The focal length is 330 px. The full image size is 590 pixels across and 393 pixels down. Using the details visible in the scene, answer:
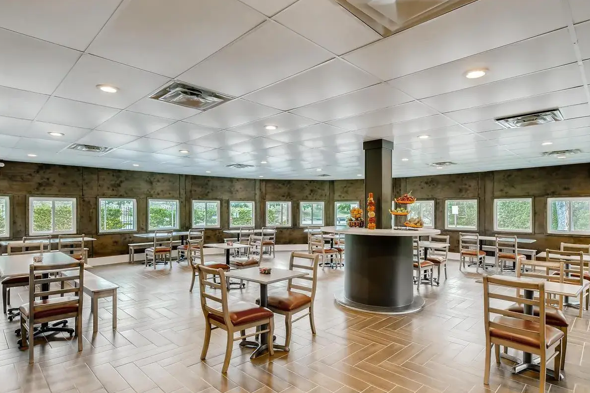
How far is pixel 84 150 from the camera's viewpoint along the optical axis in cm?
680

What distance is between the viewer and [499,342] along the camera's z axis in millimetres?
2752

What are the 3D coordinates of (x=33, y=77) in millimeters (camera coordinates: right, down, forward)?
(-2309, -1050, 3129)

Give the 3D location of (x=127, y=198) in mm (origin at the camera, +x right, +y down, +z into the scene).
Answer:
(-4894, 78, 10100)

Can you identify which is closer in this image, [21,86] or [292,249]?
[21,86]

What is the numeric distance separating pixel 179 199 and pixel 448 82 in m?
9.65

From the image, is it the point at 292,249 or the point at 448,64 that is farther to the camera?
the point at 292,249

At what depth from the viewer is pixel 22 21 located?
7.18 feet

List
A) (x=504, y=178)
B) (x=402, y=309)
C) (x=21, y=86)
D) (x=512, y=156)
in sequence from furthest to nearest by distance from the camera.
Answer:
(x=504, y=178) → (x=512, y=156) → (x=402, y=309) → (x=21, y=86)

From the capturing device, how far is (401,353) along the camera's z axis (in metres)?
3.44

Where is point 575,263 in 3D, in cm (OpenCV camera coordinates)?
(421, 100, 475)

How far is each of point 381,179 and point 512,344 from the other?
10.3 feet

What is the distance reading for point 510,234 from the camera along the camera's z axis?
922cm

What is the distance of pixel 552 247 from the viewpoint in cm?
845

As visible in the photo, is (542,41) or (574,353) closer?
(542,41)

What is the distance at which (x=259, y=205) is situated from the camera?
41.4 feet

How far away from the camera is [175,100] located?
3675 millimetres

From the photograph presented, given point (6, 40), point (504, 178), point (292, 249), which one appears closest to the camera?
point (6, 40)

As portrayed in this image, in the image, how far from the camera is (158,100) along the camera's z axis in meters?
3.72

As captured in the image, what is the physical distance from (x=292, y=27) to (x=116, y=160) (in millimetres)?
7364

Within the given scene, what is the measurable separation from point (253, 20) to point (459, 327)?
4261 millimetres

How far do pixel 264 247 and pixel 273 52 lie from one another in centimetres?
923

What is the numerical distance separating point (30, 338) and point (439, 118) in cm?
512
